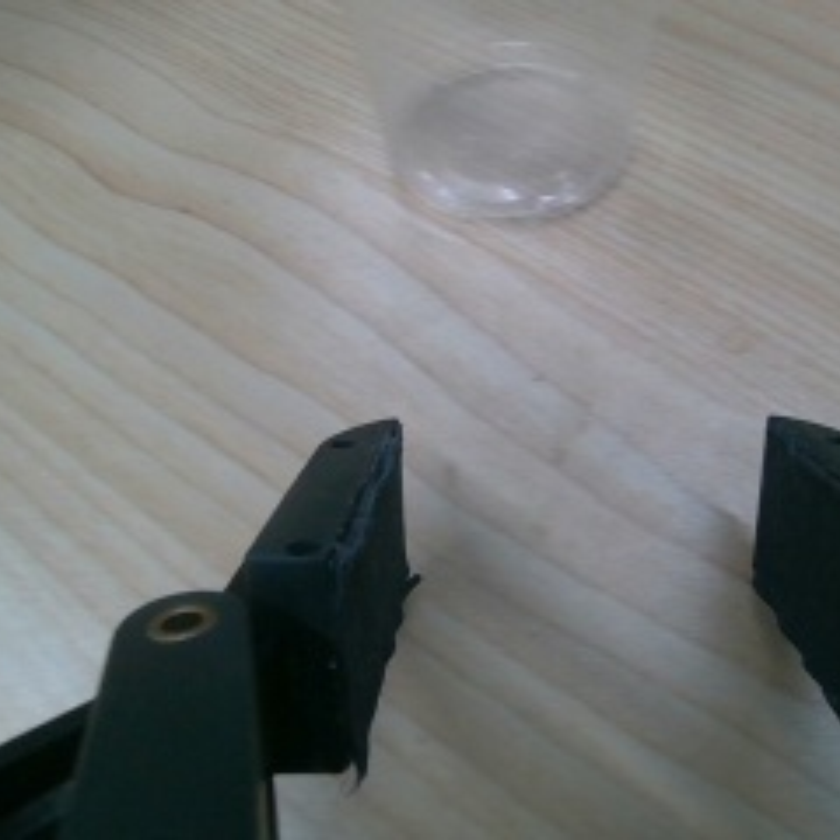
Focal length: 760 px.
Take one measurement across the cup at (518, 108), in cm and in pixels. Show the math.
Actual span ≈ 4.6 cm
Opposite edges: (379, 108), (635, 108)
Span in pixels = 635 − 379 = 256 px
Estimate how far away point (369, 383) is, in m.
0.128
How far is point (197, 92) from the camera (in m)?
0.166
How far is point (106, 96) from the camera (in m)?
0.166
